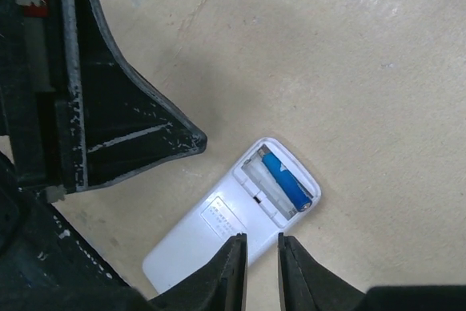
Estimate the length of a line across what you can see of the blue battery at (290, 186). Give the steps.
Physical size ≈ 4.3 cm
Edge pixels: (265, 153), (307, 208)
Size in pixels = sqrt((307 - 265)^2 + (208 - 153)^2) = 69 px
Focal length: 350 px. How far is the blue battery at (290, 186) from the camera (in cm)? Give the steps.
Distance from the camera = focal length * physical size / size in pixels = 350 * 4.3 / 69 = 21.8 cm
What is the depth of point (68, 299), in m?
0.033
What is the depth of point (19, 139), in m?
0.133
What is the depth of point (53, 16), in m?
0.125
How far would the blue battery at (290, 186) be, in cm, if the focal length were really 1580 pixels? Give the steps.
Distance from the camera = focal length * physical size / size in pixels = 1580 * 4.3 / 69 = 98.5 cm
